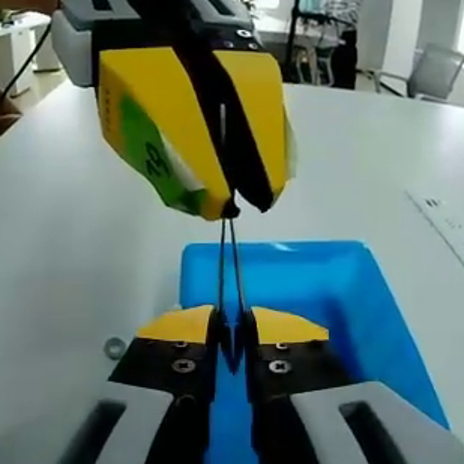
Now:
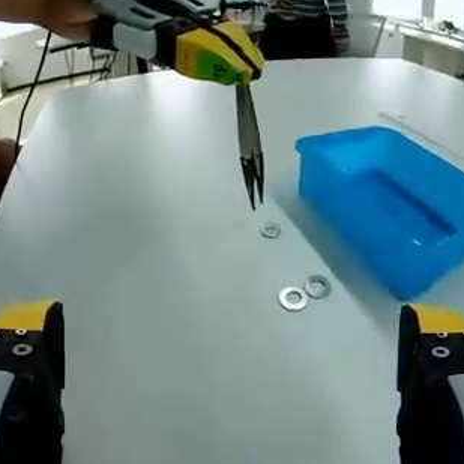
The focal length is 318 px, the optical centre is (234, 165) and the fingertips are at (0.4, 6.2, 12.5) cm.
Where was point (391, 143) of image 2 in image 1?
[357, 269]
